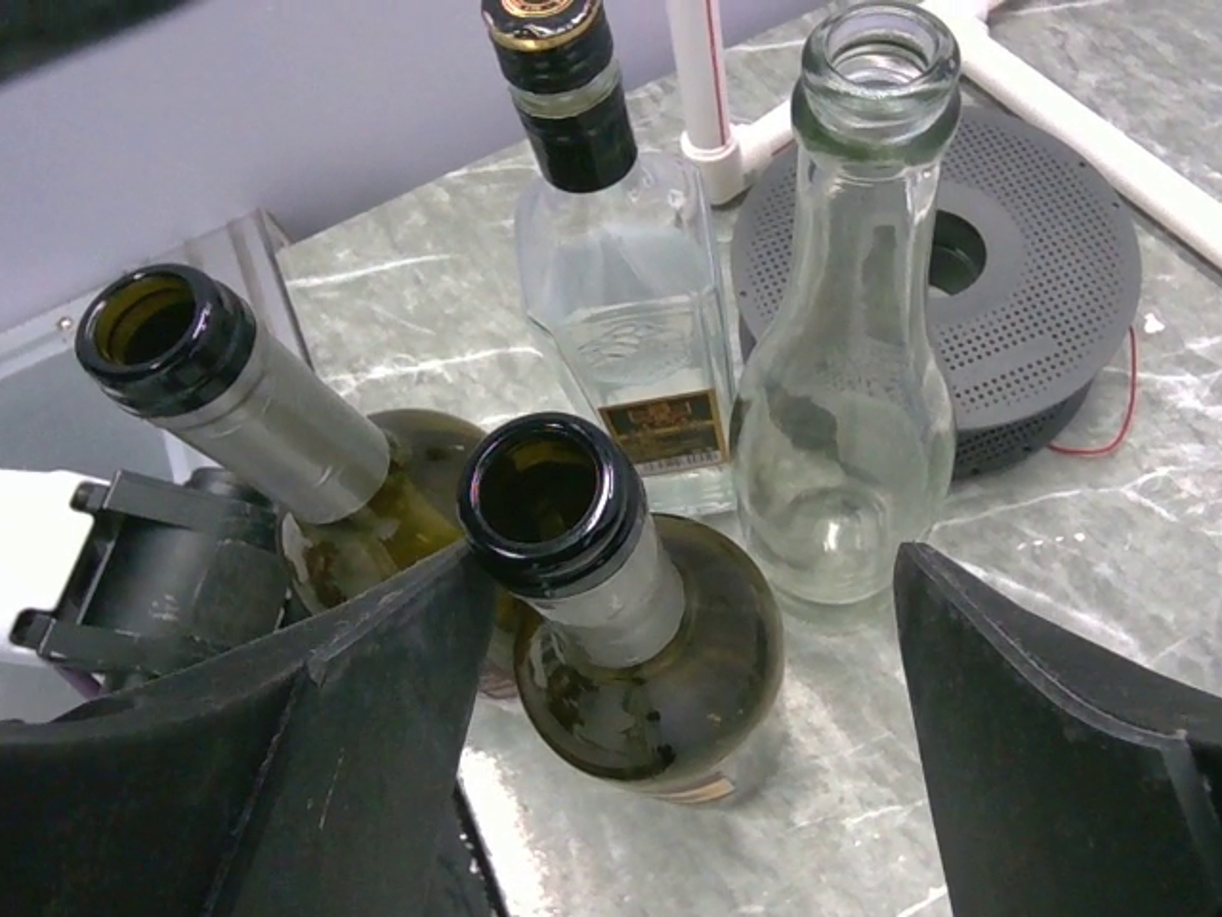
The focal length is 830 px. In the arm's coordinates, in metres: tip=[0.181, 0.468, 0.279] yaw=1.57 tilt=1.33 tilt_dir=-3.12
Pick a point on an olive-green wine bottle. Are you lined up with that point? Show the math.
Olive-green wine bottle: pixel (182, 358)
Going straight down, the gripper lands at: (727, 641)
Error right in the picture: about -0.088 m
Error up in the picture: about 0.031 m
Picture right, in the arm's axes = (cos(yaw), sin(yaw)) = (cos(1.57), sin(1.57)) = (0.001, 1.000)
Picture up, in the arm's axes = (-sin(yaw), cos(yaw)) = (-1.000, 0.001)
Move = error right * picture right + error up * picture up = -0.088 * (0.001, 1.000) + 0.031 * (-1.000, 0.001) = (-0.031, -0.088) m
Target = tip + move = (0.181, 0.468) + (-0.031, -0.088) = (0.150, 0.380) m
Length of the move = sqrt((-0.031)^2 + (-0.088)^2) = 0.093 m
Lined up (within 0.02 m)? 0.093 >= 0.02, so no
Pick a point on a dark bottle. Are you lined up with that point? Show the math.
Dark bottle: pixel (650, 644)
Going straight down, the gripper lands at: (727, 641)
Error right in the picture: about -0.015 m
Error up in the picture: about -0.006 m
Picture right, in the arm's axes = (cos(yaw), sin(yaw)) = (cos(1.57), sin(1.57)) = (0.001, 1.000)
Picture up, in the arm's axes = (-sin(yaw), cos(yaw)) = (-1.000, 0.001)
Move = error right * picture right + error up * picture up = -0.015 * (0.001, 1.000) + (-0.006) * (-1.000, 0.001) = (0.006, -0.015) m
Target = tip + move = (0.181, 0.468) + (0.006, -0.015) = (0.187, 0.453) m
Length of the move = sqrt(0.006^2 + (-0.015)^2) = 0.016 m
Lined up (within 0.02 m)? 0.016 < 0.02, so yes
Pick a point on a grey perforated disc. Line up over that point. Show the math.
Grey perforated disc: pixel (1037, 256)
Going straight down, the gripper lands at: (727, 641)
Error right in the picture: about 0.139 m
Error up in the picture: about 0.216 m
Picture right, in the arm's axes = (cos(yaw), sin(yaw)) = (cos(1.57), sin(1.57)) = (0.001, 1.000)
Picture up, in the arm's axes = (-sin(yaw), cos(yaw)) = (-1.000, 0.001)
Move = error right * picture right + error up * picture up = 0.139 * (0.001, 1.000) + 0.216 * (-1.000, 0.001) = (-0.216, 0.139) m
Target = tip + move = (0.181, 0.468) + (-0.216, 0.139) = (-0.035, 0.607) m
Length of the move = sqrt((-0.216)^2 + 0.139^2) = 0.257 m
Lined up before the move (within 0.02 m)? 0.257 >= 0.02, so no
